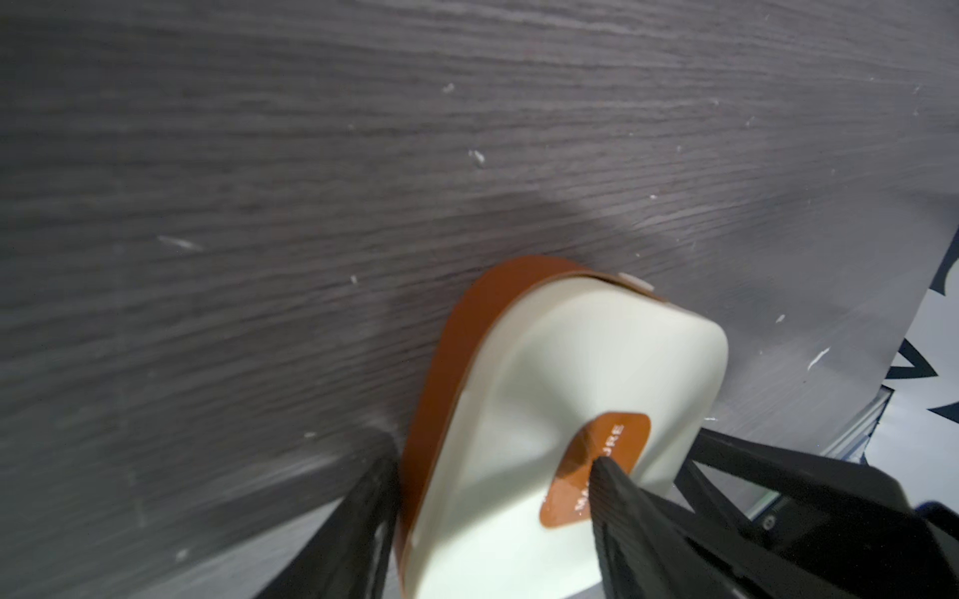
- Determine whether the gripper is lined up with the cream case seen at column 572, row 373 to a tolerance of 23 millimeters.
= no
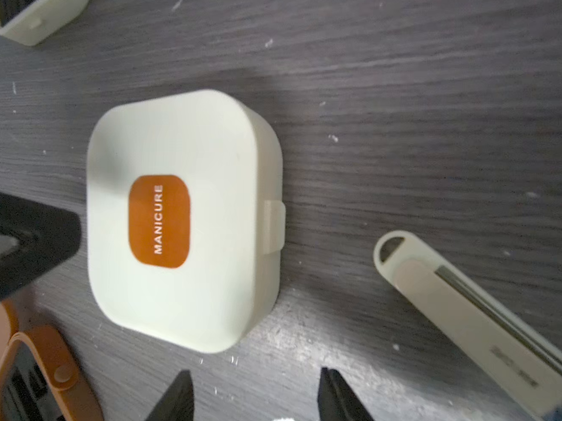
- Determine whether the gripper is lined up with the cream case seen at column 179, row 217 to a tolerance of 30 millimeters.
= no
